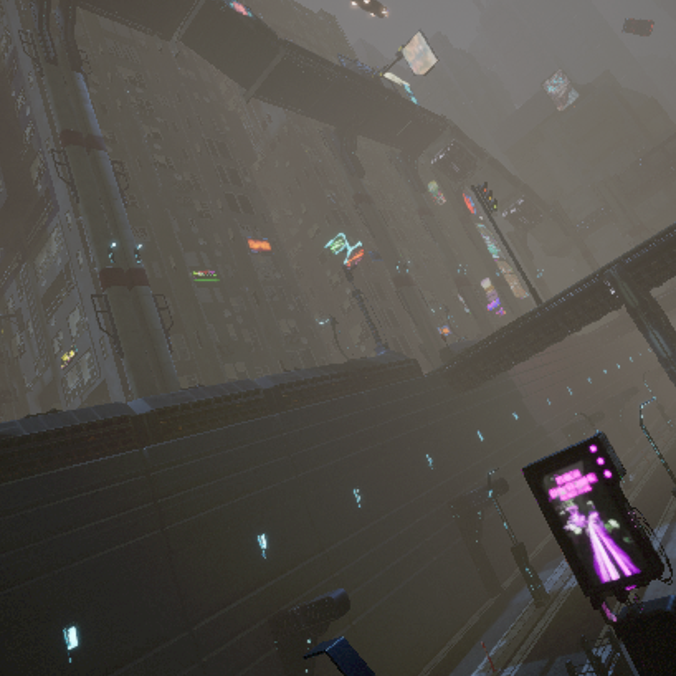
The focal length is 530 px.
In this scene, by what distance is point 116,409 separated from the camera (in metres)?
21.2

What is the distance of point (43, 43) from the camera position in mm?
31766

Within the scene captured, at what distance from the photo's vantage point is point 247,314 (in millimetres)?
42259

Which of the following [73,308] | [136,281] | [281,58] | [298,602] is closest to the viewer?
[298,602]

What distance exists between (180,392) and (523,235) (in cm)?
6019

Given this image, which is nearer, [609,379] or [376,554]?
[376,554]

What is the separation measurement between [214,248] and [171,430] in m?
24.1

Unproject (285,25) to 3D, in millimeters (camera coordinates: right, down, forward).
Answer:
(-7829, -47126, 76368)

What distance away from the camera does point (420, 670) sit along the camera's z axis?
77.1 feet

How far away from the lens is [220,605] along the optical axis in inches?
788

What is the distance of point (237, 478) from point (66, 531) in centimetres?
587

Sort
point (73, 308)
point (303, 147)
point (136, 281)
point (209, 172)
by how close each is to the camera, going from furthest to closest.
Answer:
1. point (303, 147)
2. point (209, 172)
3. point (73, 308)
4. point (136, 281)

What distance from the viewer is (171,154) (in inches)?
1690

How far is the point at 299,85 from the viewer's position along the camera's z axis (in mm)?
42409

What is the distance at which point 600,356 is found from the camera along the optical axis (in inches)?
2266

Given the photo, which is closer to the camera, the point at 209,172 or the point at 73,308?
the point at 73,308

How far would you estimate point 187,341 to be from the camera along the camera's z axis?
37763 mm

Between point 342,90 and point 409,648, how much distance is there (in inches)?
1601

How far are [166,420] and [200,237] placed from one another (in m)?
21.9

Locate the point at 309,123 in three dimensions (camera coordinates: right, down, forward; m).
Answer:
(-3.25, -26.39, 62.99)

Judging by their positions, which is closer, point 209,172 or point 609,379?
point 209,172

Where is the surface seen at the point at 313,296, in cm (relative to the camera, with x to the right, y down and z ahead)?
(-222, -442, 5423)

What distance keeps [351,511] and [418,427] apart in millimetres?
7612
